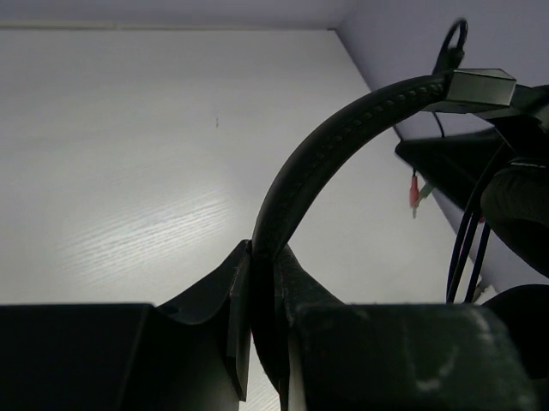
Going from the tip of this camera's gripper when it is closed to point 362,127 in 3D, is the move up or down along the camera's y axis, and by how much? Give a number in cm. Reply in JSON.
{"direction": "up", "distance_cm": 4.3}

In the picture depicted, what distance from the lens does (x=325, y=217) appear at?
590 mm

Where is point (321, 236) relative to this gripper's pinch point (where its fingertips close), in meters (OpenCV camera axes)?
(0.081, 0.029, 0.420)

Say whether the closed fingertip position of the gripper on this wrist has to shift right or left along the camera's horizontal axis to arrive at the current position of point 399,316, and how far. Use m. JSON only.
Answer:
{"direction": "right", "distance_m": 0.018}

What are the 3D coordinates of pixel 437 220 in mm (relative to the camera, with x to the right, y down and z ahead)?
(367, 23, 762)

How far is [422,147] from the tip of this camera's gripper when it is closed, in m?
0.209

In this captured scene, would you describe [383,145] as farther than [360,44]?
No

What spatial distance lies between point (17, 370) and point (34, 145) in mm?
462

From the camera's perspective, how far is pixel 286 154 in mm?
599

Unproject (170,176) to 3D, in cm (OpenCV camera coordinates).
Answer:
(-15.0, -4.7, 47.0)

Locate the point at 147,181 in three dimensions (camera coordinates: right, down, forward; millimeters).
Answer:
(-174, -40, 452)

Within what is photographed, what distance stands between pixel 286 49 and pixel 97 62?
1.274 feet

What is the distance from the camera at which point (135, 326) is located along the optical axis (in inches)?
1.34

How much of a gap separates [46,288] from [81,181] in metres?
0.132

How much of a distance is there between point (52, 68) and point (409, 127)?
70.8 cm

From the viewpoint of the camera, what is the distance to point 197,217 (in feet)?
1.539

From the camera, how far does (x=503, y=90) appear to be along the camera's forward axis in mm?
114

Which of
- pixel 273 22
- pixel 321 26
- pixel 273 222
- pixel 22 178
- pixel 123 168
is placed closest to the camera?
pixel 273 222

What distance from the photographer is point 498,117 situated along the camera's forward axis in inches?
4.92

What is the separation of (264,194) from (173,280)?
19.8 centimetres

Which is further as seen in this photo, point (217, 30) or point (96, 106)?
point (217, 30)

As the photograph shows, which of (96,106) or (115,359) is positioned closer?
(115,359)

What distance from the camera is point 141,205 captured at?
435mm

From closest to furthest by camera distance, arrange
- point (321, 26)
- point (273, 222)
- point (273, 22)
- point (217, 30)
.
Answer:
point (273, 222) → point (217, 30) → point (273, 22) → point (321, 26)

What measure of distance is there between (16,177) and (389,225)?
0.602 meters

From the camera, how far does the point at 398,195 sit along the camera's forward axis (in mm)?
721

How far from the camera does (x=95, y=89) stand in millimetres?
463
